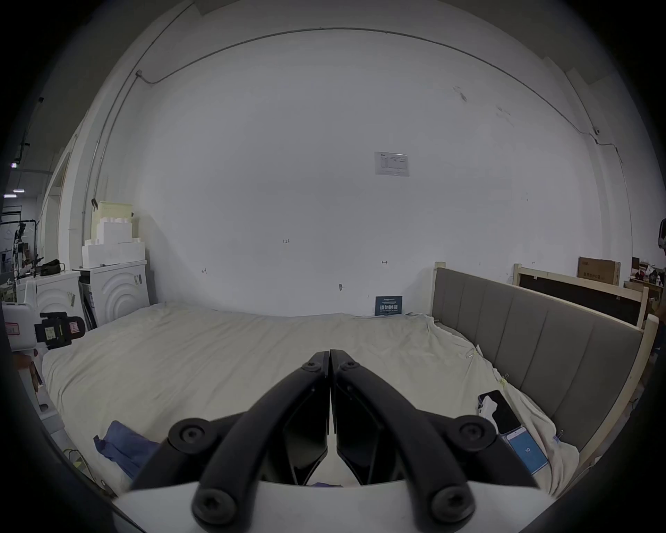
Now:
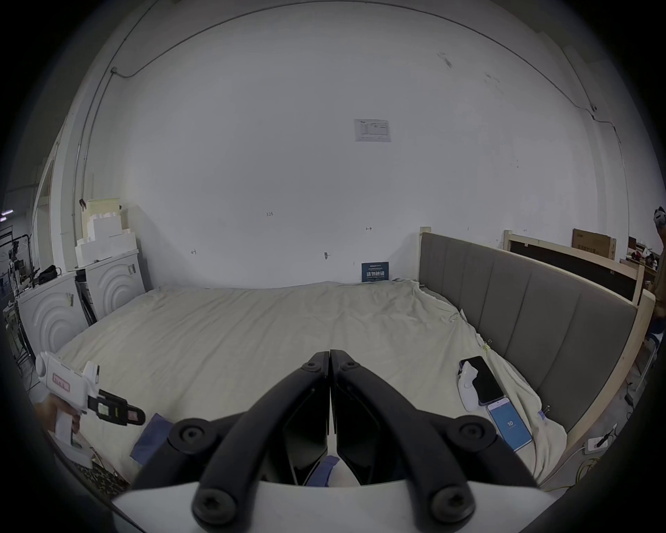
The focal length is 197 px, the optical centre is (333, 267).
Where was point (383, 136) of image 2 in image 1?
[402, 170]
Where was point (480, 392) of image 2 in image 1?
[499, 424]
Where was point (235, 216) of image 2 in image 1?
[250, 240]
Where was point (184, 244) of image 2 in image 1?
[195, 262]
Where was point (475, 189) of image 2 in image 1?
[487, 224]
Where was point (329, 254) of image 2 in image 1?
[343, 286]
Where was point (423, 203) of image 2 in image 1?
[438, 238]
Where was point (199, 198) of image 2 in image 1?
[214, 217]
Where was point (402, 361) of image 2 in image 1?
[424, 397]
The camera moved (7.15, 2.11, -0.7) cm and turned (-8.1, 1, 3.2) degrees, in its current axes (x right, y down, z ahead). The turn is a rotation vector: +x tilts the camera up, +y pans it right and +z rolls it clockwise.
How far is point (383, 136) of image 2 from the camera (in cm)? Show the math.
Match in image 1: (402, 170)
Lens distortion: too large to triangulate
Estimated depth ≈ 104.4 cm
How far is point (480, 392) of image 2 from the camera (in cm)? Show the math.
Match in image 1: (499, 424)
Lens distortion: too large to triangulate
Estimated depth ≈ 32.7 cm
